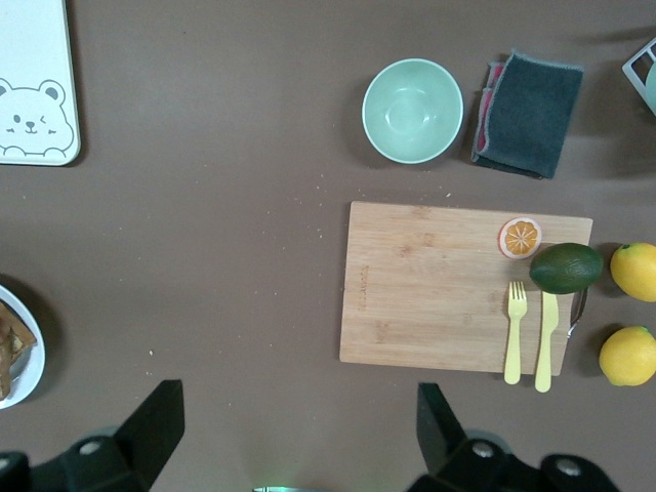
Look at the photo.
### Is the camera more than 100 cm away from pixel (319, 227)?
No.

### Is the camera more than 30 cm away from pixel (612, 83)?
Yes.

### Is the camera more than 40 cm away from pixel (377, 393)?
Yes.

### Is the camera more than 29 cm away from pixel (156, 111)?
Yes.

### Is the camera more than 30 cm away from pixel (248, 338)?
Yes.

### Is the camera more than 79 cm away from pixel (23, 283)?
No.

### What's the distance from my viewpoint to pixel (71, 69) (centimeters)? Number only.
52.1

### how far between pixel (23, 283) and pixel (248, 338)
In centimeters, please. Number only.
35.1

